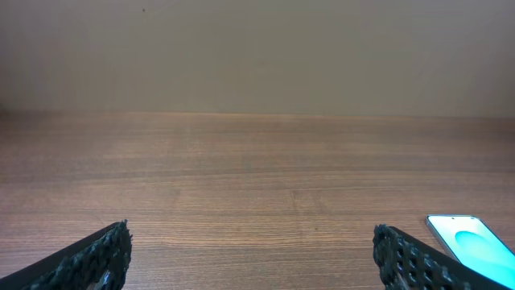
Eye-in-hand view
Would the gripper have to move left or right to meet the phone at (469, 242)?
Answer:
Right, that's it.
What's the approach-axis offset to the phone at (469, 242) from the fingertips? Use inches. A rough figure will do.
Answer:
Something like 6 in.
